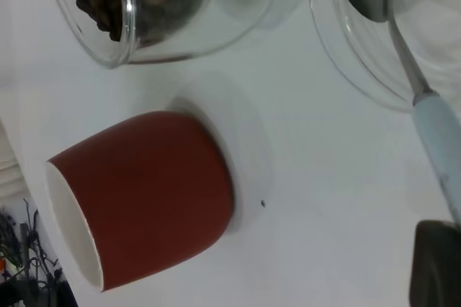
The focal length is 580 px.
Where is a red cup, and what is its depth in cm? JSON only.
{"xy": [140, 192], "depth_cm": 31.4}
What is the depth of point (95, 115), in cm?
52.2
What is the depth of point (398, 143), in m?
0.229
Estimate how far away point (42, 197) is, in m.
0.845
